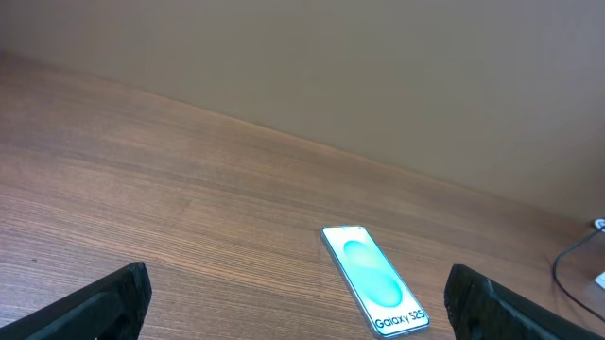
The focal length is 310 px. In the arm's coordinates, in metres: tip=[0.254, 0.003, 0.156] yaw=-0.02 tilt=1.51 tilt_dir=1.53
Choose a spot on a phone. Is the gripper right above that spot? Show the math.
Phone: pixel (395, 315)
Going straight down, the gripper lands: below the image
Error right in the image ≈ 0.153 m
Error up in the image ≈ 0.130 m
Image right, in the arm's axes = (cos(yaw), sin(yaw)) = (cos(-0.02), sin(-0.02)) = (1.000, -0.020)
Image up, in the arm's axes = (-sin(yaw), cos(yaw)) = (0.020, 1.000)
Move = error right × image right + error up × image up = 0.153 × (1.000, -0.020) + 0.130 × (0.020, 1.000) = (0.156, 0.127) m
Goal = tip + move = (0.254, 0.003) + (0.156, 0.127) = (0.410, 0.130) m
Distance to move = √(0.156² + 0.127²) = 0.201 m
Lined up (within 0.02 m)? 0.201 ≥ 0.02, so no
